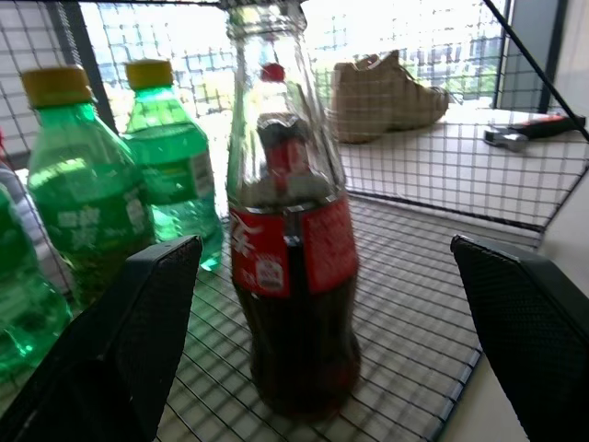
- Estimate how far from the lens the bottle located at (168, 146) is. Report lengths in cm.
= 23.4
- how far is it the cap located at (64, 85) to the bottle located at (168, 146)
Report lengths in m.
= 0.065
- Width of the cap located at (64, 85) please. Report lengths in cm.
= 1.8
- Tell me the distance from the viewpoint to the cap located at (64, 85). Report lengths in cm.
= 18.6
